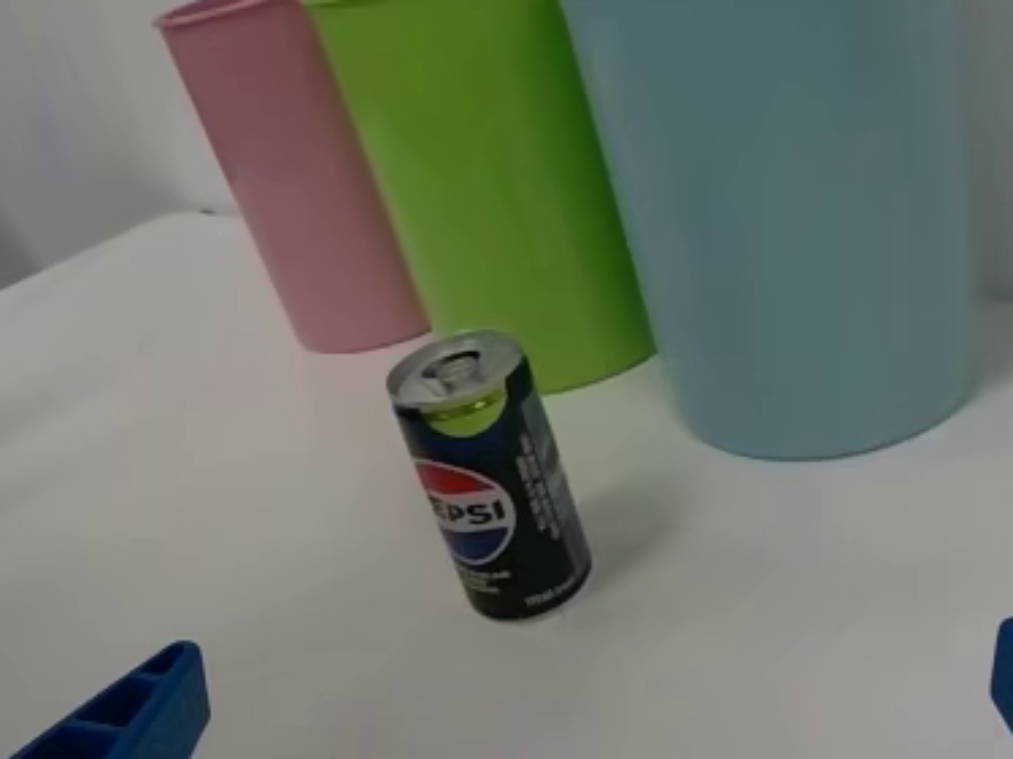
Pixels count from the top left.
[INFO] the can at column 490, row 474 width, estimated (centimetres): 5
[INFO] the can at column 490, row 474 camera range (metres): 0.38
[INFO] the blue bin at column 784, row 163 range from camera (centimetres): 40
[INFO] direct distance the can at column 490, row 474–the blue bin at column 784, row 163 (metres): 0.16
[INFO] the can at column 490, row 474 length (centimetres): 11
